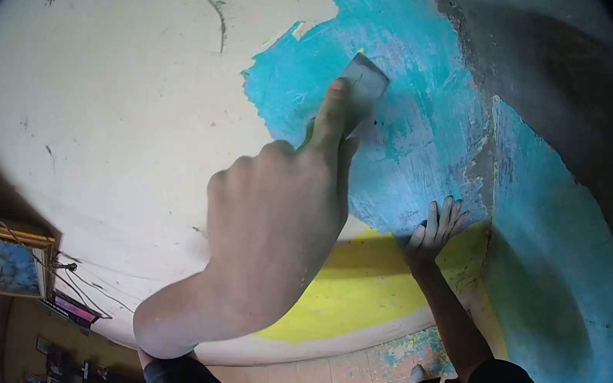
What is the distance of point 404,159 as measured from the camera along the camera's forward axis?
270 millimetres

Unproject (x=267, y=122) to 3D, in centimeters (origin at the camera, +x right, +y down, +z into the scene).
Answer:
(-3.8, -6.9, 22.4)

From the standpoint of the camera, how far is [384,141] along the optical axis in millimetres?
252

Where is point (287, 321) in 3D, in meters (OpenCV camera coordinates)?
(-0.058, 0.410, 0.666)

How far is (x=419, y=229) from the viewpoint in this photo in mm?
356

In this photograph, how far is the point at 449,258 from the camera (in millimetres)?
481

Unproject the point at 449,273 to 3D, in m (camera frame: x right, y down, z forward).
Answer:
(0.406, 0.224, 0.549)

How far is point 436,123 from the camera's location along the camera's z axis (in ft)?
0.770

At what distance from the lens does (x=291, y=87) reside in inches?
8.02

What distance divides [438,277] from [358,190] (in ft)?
0.864

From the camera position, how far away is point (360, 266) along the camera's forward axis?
45.0cm

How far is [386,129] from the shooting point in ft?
0.792

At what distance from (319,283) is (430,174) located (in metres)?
0.329

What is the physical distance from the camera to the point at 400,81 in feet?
0.663

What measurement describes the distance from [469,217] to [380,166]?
0.253 metres

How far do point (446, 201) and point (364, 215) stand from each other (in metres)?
0.138
